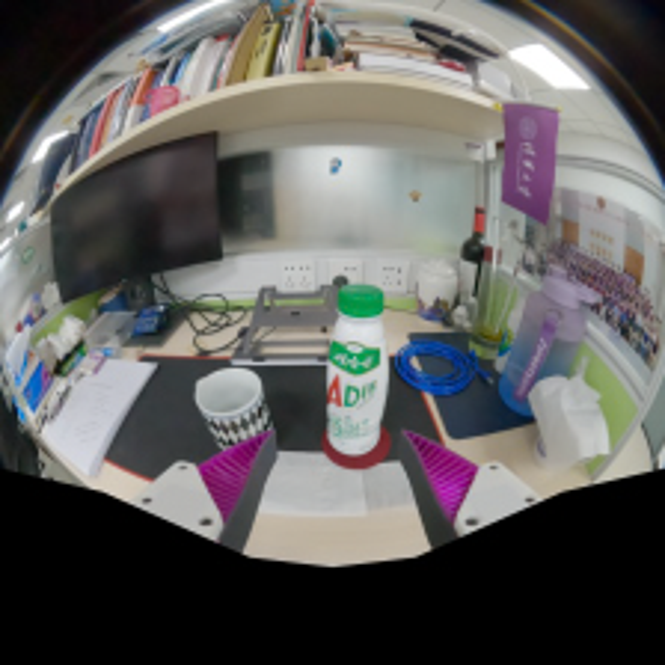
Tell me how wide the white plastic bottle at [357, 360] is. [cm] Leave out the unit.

5.6

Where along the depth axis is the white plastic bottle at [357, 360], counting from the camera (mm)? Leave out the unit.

227

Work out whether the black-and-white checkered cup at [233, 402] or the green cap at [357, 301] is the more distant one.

black-and-white checkered cup

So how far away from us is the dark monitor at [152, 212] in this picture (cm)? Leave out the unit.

44.6

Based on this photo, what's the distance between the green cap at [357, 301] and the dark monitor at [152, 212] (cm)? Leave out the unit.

56.2

